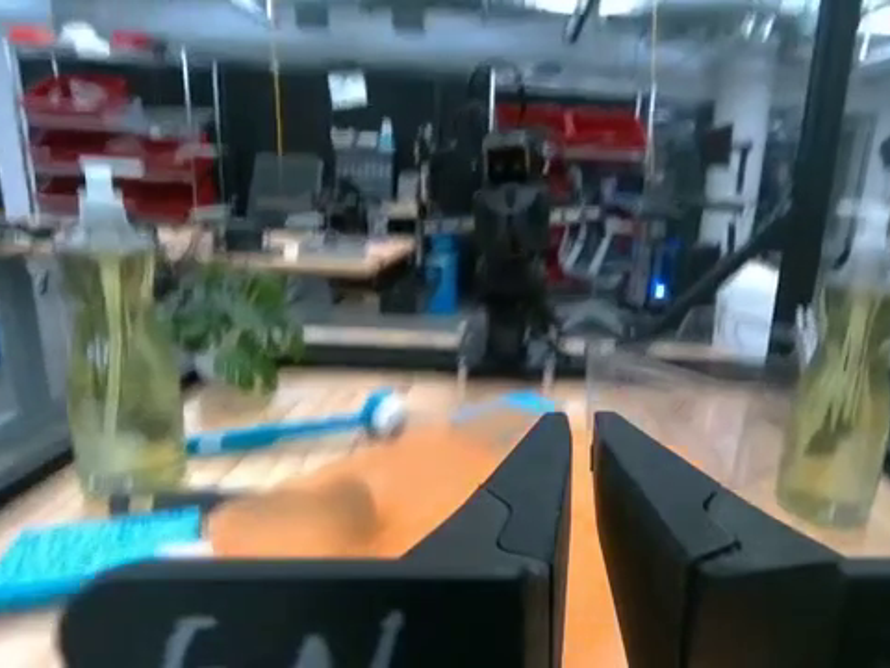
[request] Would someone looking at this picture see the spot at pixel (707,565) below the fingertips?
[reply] Yes.
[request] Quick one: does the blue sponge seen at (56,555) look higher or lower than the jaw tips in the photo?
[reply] Lower.
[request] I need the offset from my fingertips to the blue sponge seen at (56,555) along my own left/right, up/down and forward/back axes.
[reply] Left: 29.9 cm, then down: 19.2 cm, then forward: 19.7 cm.
